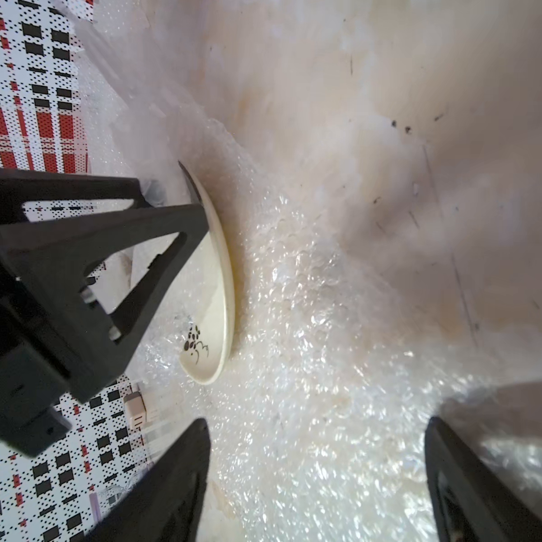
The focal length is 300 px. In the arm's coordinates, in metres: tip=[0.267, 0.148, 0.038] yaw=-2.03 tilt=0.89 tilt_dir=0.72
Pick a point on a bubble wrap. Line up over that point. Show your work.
Bubble wrap: at (323, 352)
Where the gripper would land: (380, 398)
Error right in the image ≈ -0.031 m
Error up in the image ≈ 0.007 m
Image right, in the arm's axes = (cos(yaw), sin(yaw)) = (cos(-2.03), sin(-2.03)) = (-0.443, -0.896)
Image up, in the arm's axes = (-sin(yaw), cos(yaw)) = (0.896, -0.443)
Move = error right × image right + error up × image up = -0.031 × (-0.443, -0.896) + 0.007 × (0.896, -0.443) = (0.020, 0.025) m
New position = tip + move = (0.267, 0.148) + (0.020, 0.025) = (0.287, 0.173) m
Length of the move = √(0.020² + 0.025²) = 0.032 m
Lined up before the move (within 0.02 m)? 0.032 ≥ 0.02, so no
